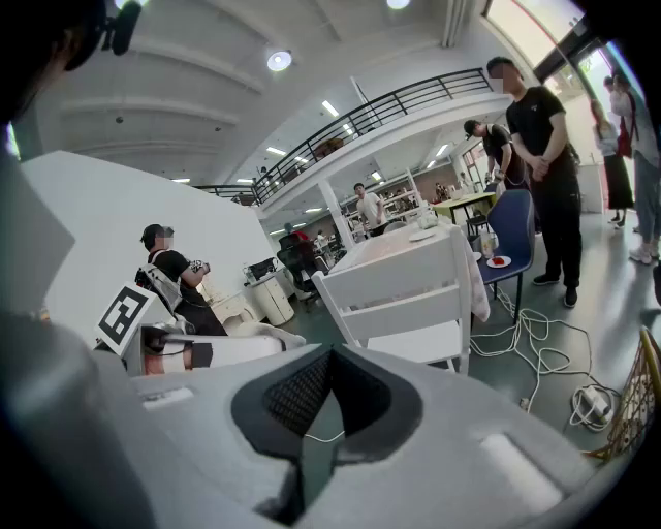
[INFO] sensor-to-point at (372, 290) distance: 0.36 m.
[INFO] the point at (208, 143) distance to camera: 2.70 m.
[INFO] farther of the point at (282, 186) and the point at (343, 158): The point at (282, 186).
[INFO] Distance (the point at (282, 186), the point at (343, 158)): 1.90 m.
[INFO] the point at (216, 156) or the point at (255, 189) nearer camera: The point at (216, 156).
[INFO] estimated depth of the point at (307, 360): 0.08 m.
